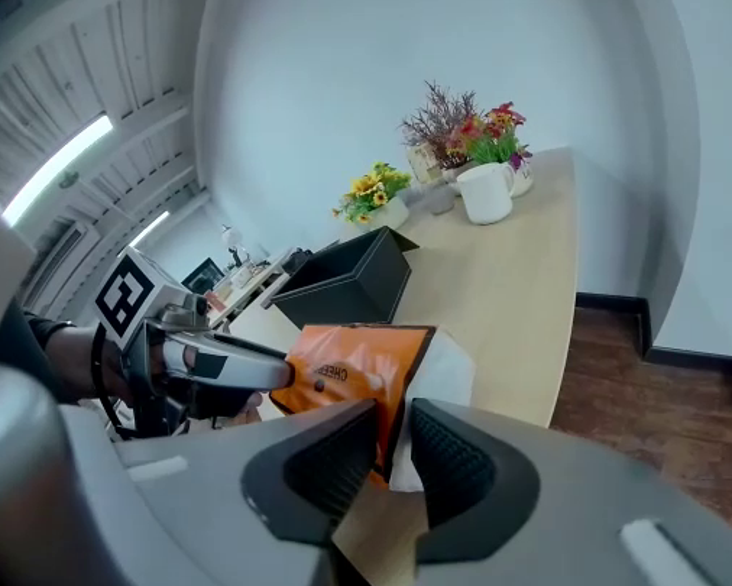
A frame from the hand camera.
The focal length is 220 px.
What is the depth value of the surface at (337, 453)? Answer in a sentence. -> The z-distance from the camera to the surface at (337, 453) is 0.075 m.
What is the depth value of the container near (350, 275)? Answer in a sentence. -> The z-distance from the camera to the container near (350, 275) is 0.258 m.
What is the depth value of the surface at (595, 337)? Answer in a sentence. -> The z-distance from the camera to the surface at (595, 337) is 0.642 m.
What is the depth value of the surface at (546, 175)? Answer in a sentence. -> The z-distance from the camera to the surface at (546, 175) is 0.376 m.
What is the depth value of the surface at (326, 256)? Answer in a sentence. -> The z-distance from the camera to the surface at (326, 256) is 0.421 m.
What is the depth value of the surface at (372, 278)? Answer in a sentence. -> The z-distance from the camera to the surface at (372, 278) is 0.279 m.
